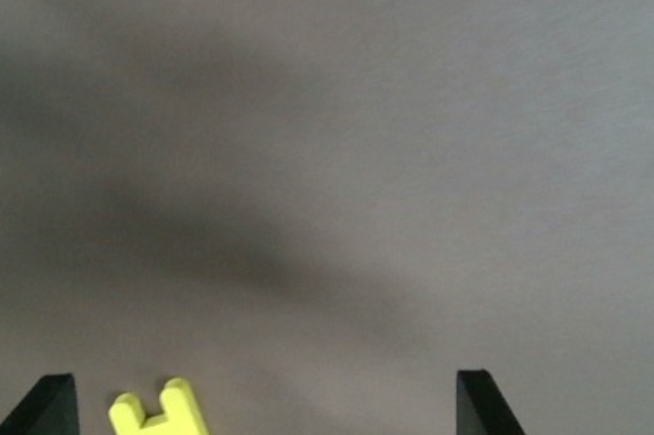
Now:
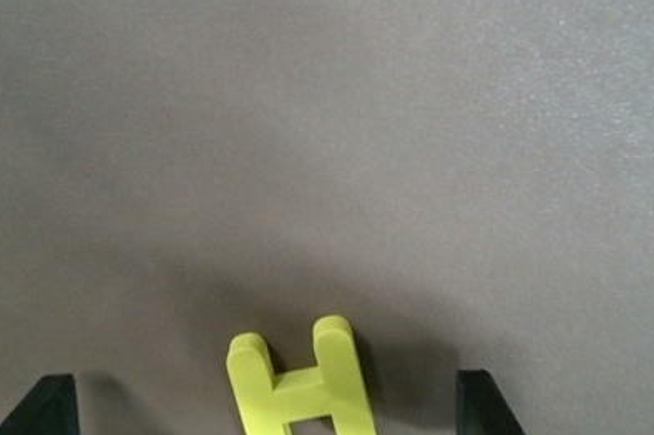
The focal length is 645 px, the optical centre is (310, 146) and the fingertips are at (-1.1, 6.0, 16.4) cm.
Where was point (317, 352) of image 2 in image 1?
[166, 403]
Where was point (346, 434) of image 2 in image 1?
out of view
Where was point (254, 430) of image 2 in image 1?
out of view
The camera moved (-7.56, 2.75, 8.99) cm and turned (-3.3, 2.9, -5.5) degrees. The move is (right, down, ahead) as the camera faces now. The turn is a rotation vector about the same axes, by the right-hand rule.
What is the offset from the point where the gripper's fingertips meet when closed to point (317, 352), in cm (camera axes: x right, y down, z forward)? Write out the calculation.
In image 1: (166, 403)
Lens distortion: small
With the camera's turn undone = (166, 403) rotated by (3.3, -2.9, 5.5) degrees = (112, 348)
Parallax in x = 112 - 317 = -205 px
Pixels from centre = 112 - 310 = -198 px
Depth = (focal length · move right - pixels from centre · move ahead) / parallax = (645 · (-7.56) - (-198) · 8.99) / (-205) = (-4876.2 - (-1780.02)) / (-205) = -3096.18 / (-205) = 15.1 cm
Right of the camera = (x - centre x) · depth / focal length = (317 - 310) · 15.1 / 645 = 0.2 cm
Down from the camera = (y - centre y) · depth / focal length = (352 - 146) · 15.1 / 645 = 4.8 cm
Offset = (right, down, depth) - fingertips = (0.2, 4.8, 15.1) - (-1.1, 6.0, 16.4) = (1.3, -1.2, -1.3) cm
Would closing now pinch that exact spot? maybe
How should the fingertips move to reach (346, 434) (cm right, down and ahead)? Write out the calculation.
In image 1: out of view, so can't triangulate
Estimated depth ≈ 14.9 cm
Right of the camera = (x - centre x) · depth / focal length = (346 - 310) · 14.9 / 645 = 0.8 cm
Down from the camera = (y - centre y) · depth / focal length = (434 - 146) · 14.9 / 645 = 6.7 cm
Offset = (right, down, depth) - fingertips = (0.8, 6.7, 14.9) - (-1.1, 6.0, 16.4) = (1.9, 0.7, -1.5) cm
Would closing now pinch that exact spot? yes
